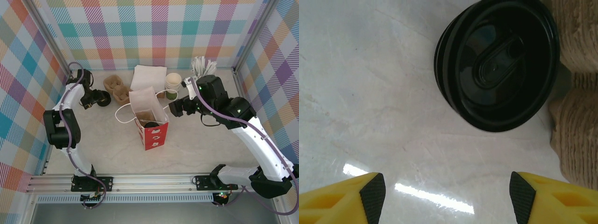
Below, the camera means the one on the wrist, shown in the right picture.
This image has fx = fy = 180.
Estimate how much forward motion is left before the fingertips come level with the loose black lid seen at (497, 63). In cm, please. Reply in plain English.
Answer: The approach-axis offset between the TCP and the loose black lid seen at (497, 63) is 7.1 cm.
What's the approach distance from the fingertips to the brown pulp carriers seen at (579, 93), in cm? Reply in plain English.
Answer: The fingertips would come level with the brown pulp carriers seen at (579, 93) after a forward move of 6.7 cm.
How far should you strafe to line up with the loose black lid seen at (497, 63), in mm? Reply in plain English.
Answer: The left/right displacement of the loose black lid seen at (497, 63) relative to the tool tip is 38 mm right.
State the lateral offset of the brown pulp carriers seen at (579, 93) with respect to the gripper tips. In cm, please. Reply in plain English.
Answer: For the fingers to line up with the brown pulp carriers seen at (579, 93), the hand should shift 10.5 cm right.
